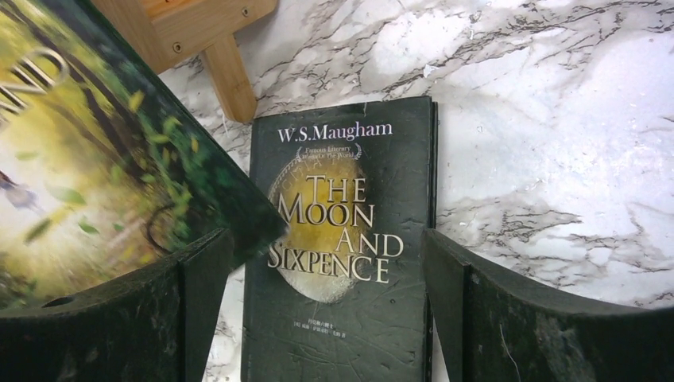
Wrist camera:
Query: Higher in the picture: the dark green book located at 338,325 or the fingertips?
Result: the fingertips
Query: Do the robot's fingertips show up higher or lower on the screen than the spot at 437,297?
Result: higher
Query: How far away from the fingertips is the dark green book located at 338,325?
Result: 114 millimeters
